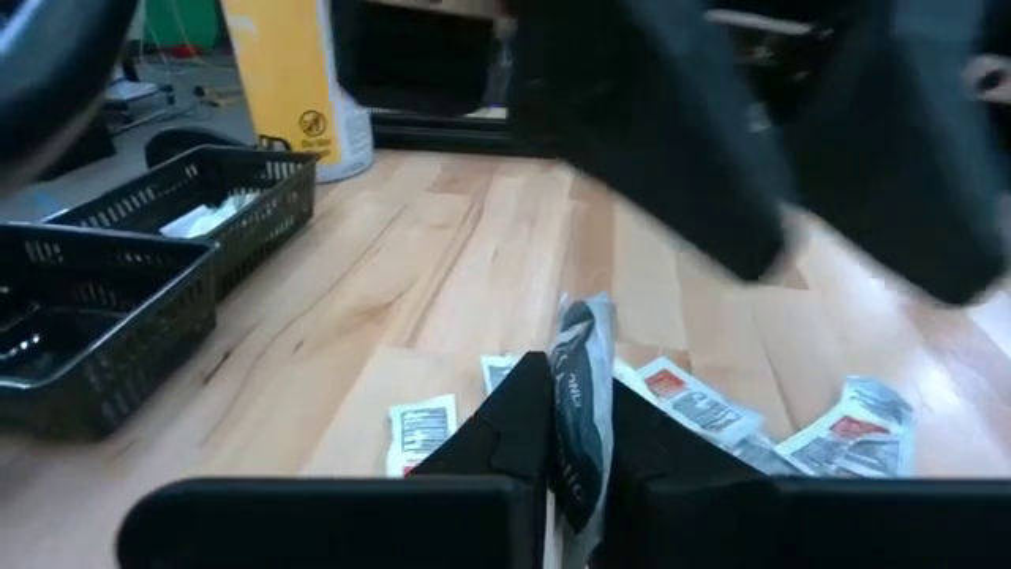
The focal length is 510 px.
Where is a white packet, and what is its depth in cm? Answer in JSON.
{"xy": [724, 421], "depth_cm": 24.3}
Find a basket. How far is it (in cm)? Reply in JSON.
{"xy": [106, 291], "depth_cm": 31.1}
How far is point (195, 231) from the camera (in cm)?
36.1
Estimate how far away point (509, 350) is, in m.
0.292
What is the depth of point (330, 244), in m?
0.396
